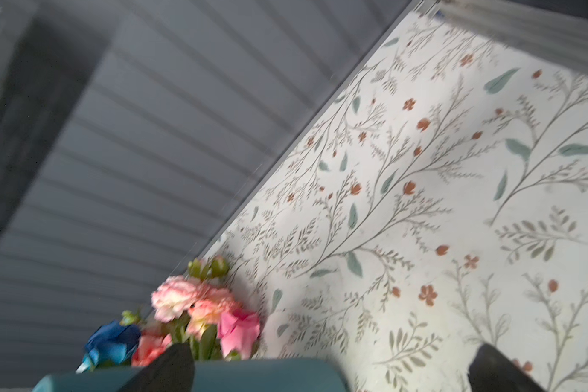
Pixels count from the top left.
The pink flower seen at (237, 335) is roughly 0.047 meters across.
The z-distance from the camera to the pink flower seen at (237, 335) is 0.342 meters.
